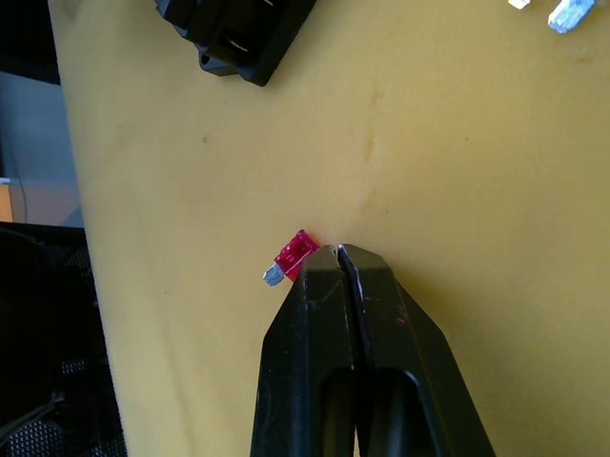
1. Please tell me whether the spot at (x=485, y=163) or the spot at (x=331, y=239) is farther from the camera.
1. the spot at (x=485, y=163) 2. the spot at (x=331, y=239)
2.
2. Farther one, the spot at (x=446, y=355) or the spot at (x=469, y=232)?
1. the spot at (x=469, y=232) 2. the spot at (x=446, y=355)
1.
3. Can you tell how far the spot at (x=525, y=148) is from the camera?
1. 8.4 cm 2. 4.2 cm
1.
